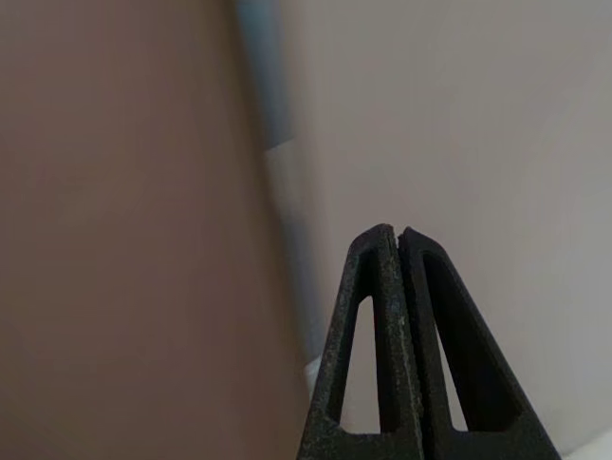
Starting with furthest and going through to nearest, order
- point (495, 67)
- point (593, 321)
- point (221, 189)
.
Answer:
point (593, 321), point (221, 189), point (495, 67)

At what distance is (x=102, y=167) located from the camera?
46.6cm

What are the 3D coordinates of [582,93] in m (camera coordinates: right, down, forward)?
(0.214, -0.105, 0.471)

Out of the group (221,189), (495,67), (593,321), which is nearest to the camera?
(495,67)

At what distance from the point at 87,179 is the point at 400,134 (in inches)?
9.11

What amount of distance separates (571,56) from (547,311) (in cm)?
29.8

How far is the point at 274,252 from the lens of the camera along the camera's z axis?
51.0 centimetres

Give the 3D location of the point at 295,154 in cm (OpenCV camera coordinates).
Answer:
(-0.6, -4.9, 40.8)

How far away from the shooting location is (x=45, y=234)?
18.83 inches

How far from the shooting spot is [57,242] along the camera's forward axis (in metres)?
0.486

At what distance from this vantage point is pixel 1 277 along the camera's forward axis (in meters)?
0.484

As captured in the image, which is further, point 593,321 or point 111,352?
point 593,321

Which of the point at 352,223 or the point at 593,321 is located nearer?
the point at 352,223

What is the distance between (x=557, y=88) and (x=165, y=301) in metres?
0.372

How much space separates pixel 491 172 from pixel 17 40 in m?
0.341

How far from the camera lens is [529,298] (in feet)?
2.012

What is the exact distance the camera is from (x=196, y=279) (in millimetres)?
560

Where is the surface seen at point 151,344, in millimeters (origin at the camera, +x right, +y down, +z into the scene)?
(-146, 109, 585)

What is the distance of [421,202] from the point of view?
0.463 m

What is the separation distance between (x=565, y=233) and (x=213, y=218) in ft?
1.071

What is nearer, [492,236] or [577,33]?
[577,33]

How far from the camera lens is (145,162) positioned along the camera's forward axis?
475 mm
